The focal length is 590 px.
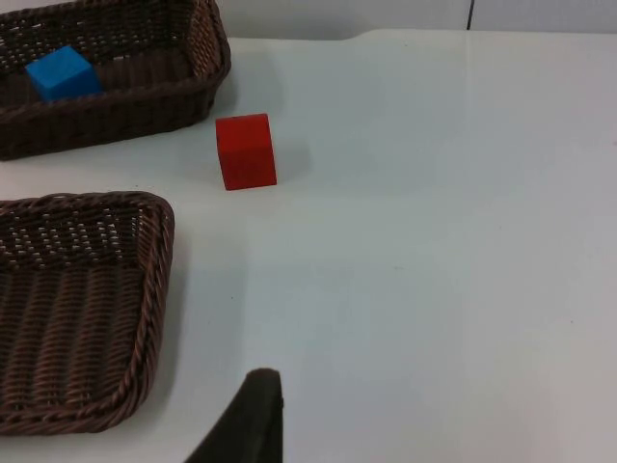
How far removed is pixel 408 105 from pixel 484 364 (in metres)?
0.311

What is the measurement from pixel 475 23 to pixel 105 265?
51.6 cm

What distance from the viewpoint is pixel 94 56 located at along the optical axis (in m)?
0.682

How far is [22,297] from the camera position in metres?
0.475

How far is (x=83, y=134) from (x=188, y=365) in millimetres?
283

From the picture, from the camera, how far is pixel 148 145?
0.606m

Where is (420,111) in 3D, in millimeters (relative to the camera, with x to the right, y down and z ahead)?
(120, -144, 621)

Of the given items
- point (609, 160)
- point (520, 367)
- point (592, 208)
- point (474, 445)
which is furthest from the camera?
point (609, 160)

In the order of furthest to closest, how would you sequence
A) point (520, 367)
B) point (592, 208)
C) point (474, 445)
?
point (592, 208) > point (520, 367) > point (474, 445)

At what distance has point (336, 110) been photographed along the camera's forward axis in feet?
2.064

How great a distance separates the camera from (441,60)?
679 mm

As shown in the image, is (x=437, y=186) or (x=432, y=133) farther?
(x=432, y=133)

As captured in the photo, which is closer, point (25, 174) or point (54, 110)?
point (54, 110)

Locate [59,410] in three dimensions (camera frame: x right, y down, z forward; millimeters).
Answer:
(-151, 99, 361)

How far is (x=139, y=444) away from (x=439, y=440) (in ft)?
0.662

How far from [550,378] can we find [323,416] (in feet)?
0.533

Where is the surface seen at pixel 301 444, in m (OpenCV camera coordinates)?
(-0.004, 0.132, 0.396)

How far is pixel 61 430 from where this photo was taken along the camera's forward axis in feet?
1.161

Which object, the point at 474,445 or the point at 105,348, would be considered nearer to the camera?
the point at 474,445

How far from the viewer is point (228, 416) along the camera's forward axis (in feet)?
0.308

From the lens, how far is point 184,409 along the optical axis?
1.366 ft

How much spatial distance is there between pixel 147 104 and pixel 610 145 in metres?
0.450

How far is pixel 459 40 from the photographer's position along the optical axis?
0.704 m
